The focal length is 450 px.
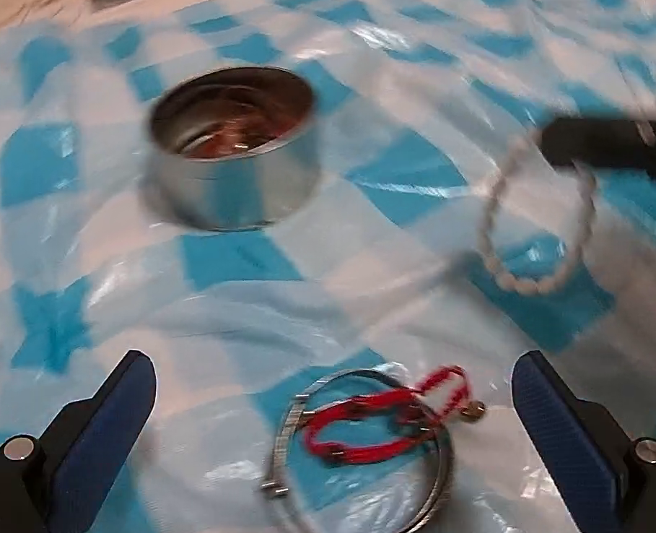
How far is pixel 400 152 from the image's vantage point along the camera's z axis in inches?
10.30

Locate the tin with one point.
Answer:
(234, 155)

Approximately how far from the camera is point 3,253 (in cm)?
20.3

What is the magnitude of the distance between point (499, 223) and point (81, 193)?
238 mm

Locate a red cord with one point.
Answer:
(369, 422)

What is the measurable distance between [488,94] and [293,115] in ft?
0.42

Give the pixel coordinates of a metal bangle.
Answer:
(359, 466)

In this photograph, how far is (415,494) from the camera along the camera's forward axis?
0.14 meters

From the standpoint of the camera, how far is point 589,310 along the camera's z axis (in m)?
0.18

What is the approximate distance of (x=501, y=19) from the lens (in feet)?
1.33

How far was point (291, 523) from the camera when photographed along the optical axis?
130mm

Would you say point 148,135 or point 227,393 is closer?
point 227,393

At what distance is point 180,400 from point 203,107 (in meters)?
0.18

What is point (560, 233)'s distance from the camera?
0.21 m

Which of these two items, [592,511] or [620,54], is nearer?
[592,511]

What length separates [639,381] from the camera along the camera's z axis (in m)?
0.15

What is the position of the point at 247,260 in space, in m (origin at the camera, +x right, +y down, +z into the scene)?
(-0.040, -0.003, 0.219)

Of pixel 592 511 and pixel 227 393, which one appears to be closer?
pixel 592 511

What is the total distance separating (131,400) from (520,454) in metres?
0.13

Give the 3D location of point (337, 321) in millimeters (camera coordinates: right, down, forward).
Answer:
(4, 23, 187)
